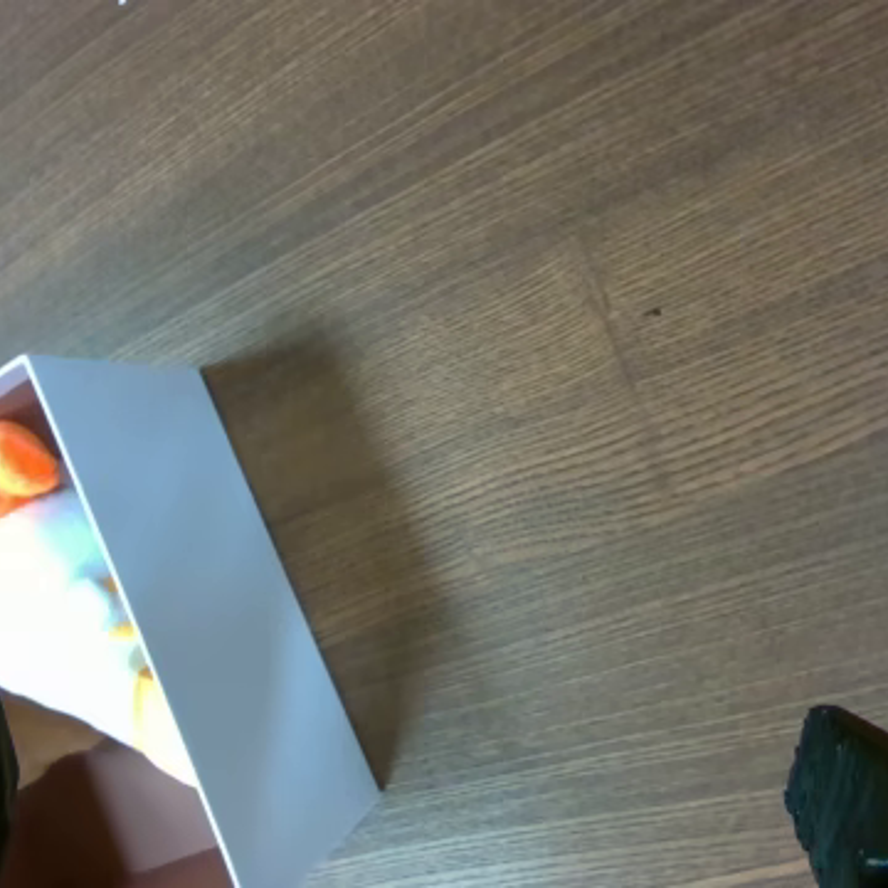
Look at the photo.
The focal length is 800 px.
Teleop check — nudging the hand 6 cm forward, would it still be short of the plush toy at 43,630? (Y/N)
Y

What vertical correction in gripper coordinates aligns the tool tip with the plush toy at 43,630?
10.9 cm down

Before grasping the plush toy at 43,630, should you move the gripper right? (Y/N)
N

